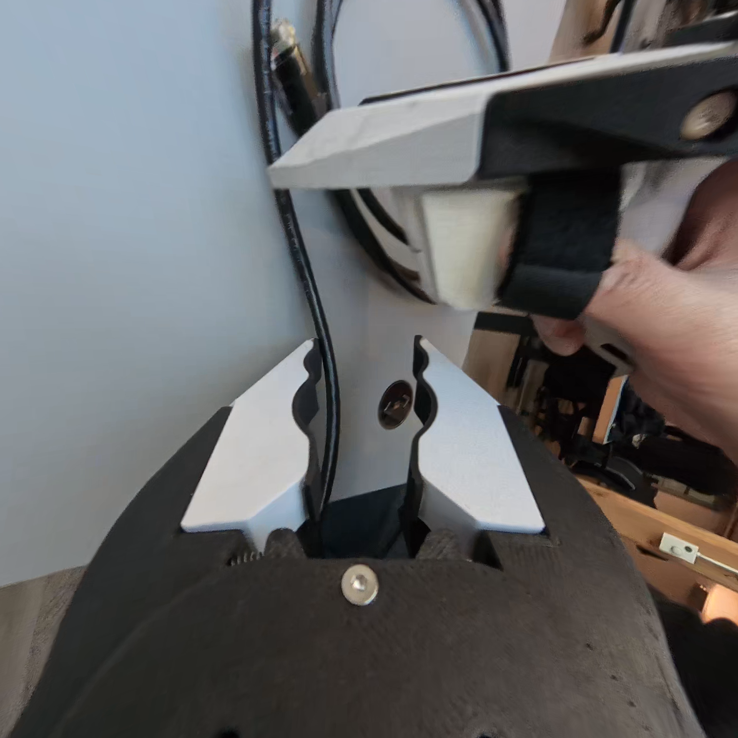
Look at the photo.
Say the depth of pixel x=371, y=410. Depth: 19.7 centimeters.
What's the distance from my viewpoint to pixel x=268, y=363? It's roughly 14.1 centimeters from the lens.
Let me check the distance from pixel x=676, y=547 to the grey panel located at x=120, y=239. Roughly 231.0 centimeters.
Would you say pixel x=676, y=547 is behind pixel x=119, y=45, depth-wise, from the camera's view? Return a boolean. true
how far pixel x=4, y=501 from pixel x=371, y=410 roughly 15.2 centimeters
How far back from the lens is the grey panel located at x=120, y=239? Approximately 9.7 centimeters.
Do you think pixel x=14, y=45 or pixel x=125, y=488 is closer to the camera? Pixel x=14, y=45 is the nearer one.
